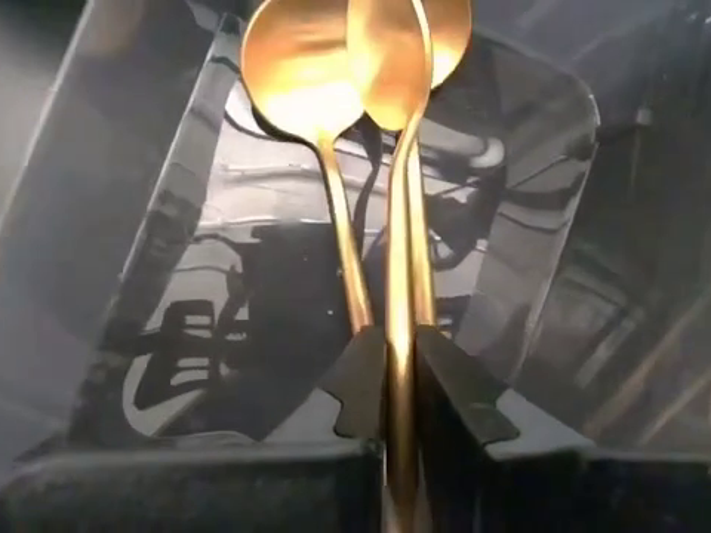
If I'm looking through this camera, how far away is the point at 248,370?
14.9 centimetres
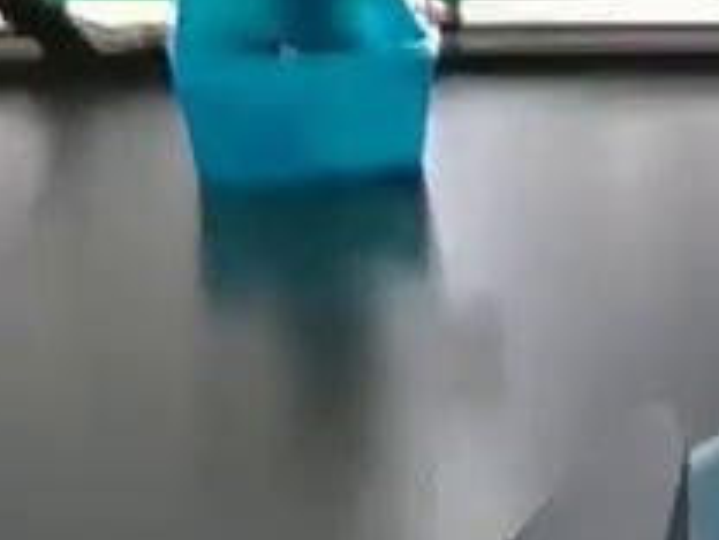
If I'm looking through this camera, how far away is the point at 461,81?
73.9 centimetres
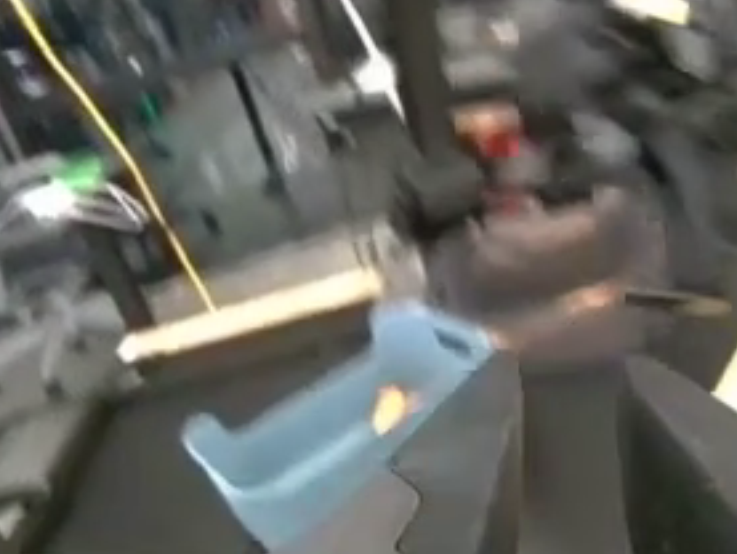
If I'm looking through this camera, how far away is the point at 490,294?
83.6 centimetres
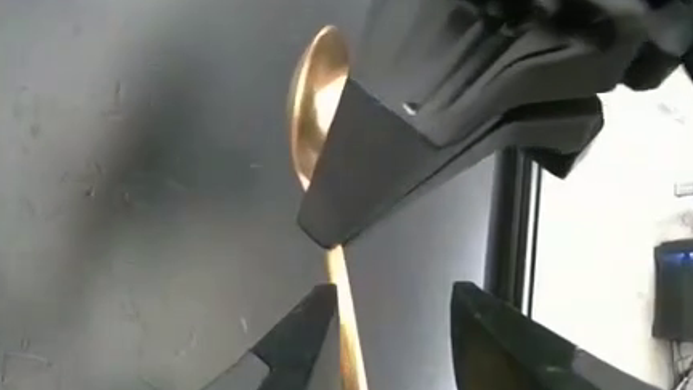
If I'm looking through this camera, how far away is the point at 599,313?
227.4 centimetres
